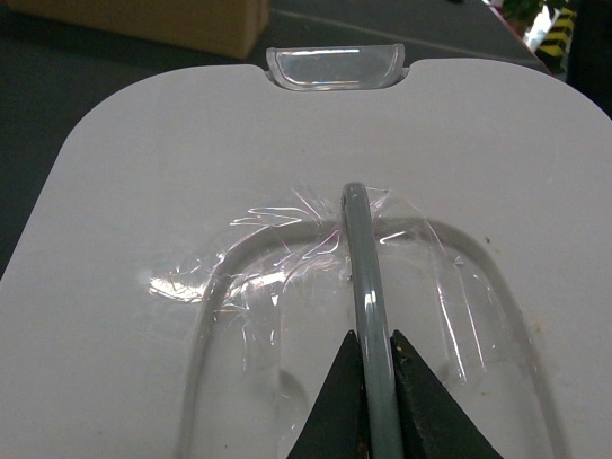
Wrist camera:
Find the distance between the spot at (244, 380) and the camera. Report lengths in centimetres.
It's 12.1 cm away.

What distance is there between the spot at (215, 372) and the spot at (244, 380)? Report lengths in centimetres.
roughly 0.8 cm

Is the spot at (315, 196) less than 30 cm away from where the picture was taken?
Yes.

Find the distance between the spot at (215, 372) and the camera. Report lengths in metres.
I'd estimate 0.122 m.

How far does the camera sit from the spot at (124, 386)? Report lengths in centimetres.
Around 11.9 cm.

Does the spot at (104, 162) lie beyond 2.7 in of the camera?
Yes.

